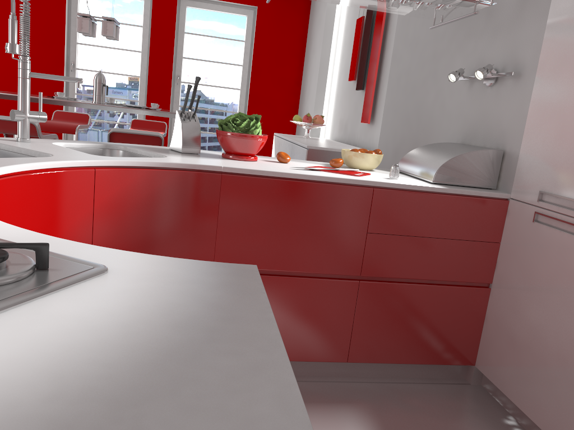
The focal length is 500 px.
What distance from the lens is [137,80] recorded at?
6.43 m

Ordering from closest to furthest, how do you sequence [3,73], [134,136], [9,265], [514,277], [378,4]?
[9,265] < [514,277] < [378,4] < [134,136] < [3,73]

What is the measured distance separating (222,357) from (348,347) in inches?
69.0

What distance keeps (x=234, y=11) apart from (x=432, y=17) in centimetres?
463

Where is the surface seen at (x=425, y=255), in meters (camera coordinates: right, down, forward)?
(0.58, 0.17, 2.07)

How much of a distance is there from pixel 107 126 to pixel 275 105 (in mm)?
2216

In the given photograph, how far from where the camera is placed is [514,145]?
2.08 metres

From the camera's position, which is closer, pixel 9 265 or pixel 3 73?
pixel 9 265

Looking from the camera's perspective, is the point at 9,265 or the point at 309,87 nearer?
the point at 9,265

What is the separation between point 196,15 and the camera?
638cm

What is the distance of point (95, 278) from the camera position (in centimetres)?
59

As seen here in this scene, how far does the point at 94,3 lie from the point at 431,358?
19.6 ft

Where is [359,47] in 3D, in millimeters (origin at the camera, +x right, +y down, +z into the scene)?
(703, -1620, 4811)

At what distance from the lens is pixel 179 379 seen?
1.30ft

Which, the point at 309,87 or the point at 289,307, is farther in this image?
the point at 309,87

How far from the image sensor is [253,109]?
6634mm

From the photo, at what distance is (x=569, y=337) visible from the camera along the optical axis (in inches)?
66.9

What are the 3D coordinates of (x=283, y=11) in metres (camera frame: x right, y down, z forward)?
(-0.05, -2.64, 6.43)

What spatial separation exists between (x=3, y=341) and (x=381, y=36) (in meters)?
4.27

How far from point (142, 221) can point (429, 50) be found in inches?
80.8

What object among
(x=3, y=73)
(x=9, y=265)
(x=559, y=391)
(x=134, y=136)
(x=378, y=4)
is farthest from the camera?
(x=3, y=73)

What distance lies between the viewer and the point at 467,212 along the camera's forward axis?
2.06m

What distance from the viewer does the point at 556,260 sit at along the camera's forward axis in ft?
5.87
